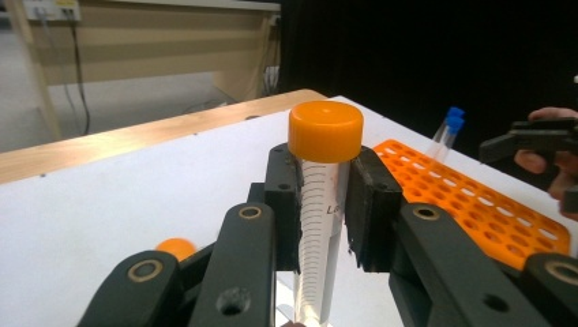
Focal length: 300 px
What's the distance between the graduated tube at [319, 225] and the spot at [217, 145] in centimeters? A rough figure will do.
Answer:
Approximately 38 cm.
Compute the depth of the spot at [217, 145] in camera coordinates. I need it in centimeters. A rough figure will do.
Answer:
Its depth is about 46 cm.
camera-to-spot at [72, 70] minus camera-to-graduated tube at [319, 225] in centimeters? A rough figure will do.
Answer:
My estimate is 121 cm.
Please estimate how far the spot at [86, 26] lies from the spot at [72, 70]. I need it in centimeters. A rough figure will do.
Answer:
approx 20 cm
